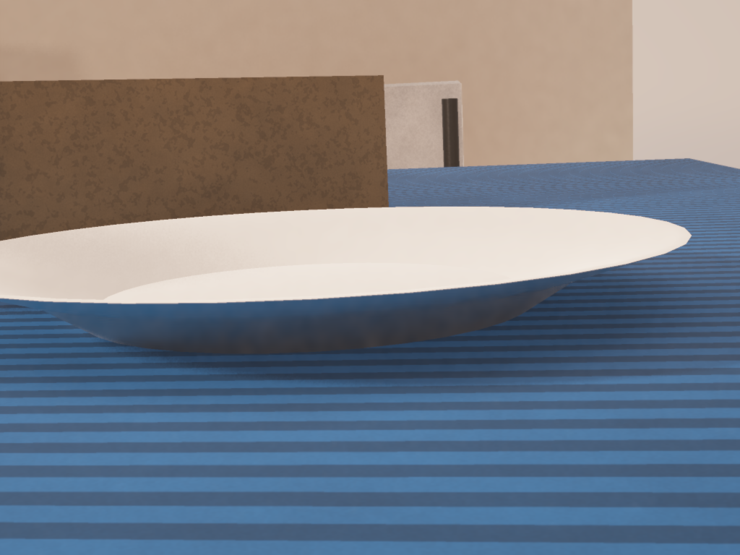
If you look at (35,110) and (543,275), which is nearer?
(543,275)

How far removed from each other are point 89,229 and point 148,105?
0.525 feet

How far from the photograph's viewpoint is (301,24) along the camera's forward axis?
4.51 m

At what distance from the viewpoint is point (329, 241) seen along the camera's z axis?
1.202 feet

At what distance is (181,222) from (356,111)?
0.669ft

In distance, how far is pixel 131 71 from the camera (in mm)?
4092

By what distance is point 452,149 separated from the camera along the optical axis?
182.3 centimetres

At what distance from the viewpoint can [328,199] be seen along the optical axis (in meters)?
0.55

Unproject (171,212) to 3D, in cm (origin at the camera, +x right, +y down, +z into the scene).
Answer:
(-9.6, -3.1, 51.1)

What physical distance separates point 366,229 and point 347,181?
0.19 m

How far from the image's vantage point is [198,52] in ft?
13.93

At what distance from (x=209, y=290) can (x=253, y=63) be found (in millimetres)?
4211

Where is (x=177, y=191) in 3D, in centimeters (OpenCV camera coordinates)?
(-9.4, -4.2, 51.1)

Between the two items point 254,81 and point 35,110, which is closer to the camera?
point 35,110

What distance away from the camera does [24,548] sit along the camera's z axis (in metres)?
0.13

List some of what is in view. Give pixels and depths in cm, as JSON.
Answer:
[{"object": "plate", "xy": [317, 269], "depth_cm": 33.8}]

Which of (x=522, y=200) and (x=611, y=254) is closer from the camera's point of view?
(x=611, y=254)

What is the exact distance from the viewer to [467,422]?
17.6 cm
